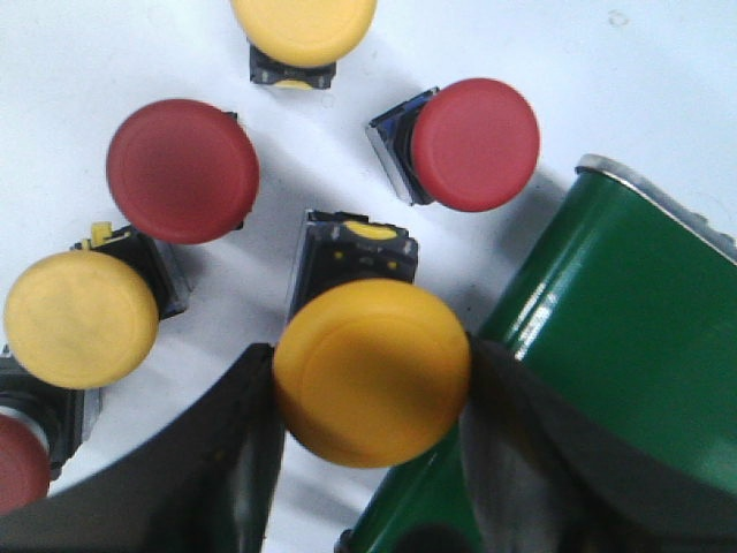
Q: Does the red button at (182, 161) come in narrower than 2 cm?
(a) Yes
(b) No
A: (b)
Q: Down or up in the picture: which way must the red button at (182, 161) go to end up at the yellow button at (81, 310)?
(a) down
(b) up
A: (a)
